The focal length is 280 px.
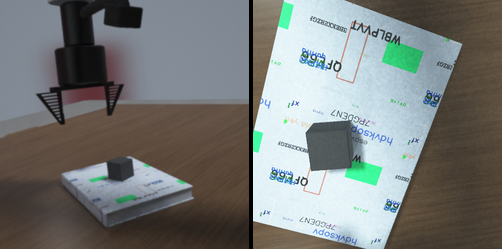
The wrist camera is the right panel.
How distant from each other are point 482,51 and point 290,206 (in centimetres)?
19.0

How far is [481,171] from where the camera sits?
0.774 feet

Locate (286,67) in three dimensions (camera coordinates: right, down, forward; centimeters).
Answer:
(-6.2, -3.9, 19.5)

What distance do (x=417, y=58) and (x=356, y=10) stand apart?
5.2 cm

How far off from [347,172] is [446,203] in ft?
0.306

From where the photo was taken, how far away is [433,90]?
20.0 cm

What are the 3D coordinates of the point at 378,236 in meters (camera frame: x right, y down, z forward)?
(0.001, 0.092, 0.231)

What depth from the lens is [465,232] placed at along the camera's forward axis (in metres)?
0.251

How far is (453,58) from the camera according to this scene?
195mm

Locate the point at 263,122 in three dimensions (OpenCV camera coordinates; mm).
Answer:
(-81, -1, 205)

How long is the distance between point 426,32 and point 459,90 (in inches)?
2.15

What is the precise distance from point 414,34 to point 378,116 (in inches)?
2.44

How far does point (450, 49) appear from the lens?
19.3 centimetres

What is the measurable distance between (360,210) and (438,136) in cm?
8.7

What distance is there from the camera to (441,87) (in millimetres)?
200

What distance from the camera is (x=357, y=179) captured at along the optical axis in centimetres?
21.7

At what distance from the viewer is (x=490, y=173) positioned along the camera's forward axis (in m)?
0.237

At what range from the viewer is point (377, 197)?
22.2 centimetres
